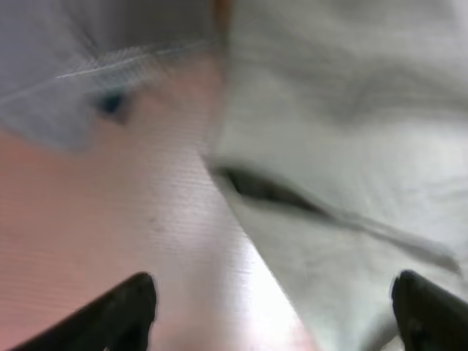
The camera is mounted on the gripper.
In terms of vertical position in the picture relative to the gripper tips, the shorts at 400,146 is further up.
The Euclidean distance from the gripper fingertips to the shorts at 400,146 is 6 inches.
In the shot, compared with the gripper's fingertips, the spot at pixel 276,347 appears lower.
